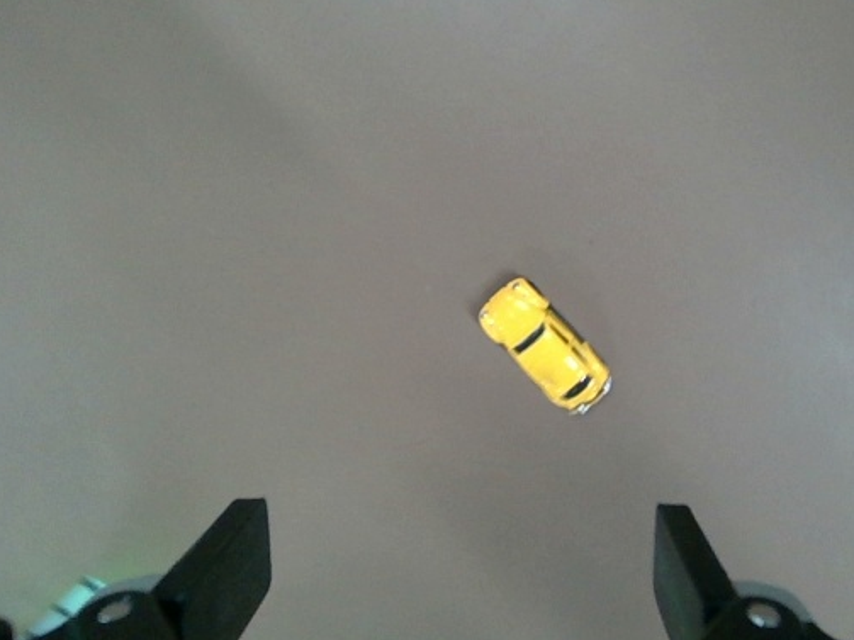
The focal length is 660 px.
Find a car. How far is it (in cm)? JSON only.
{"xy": [544, 343], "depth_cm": 46.0}
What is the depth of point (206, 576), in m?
0.118
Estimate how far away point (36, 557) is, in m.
0.560
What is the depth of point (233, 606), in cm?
13.0
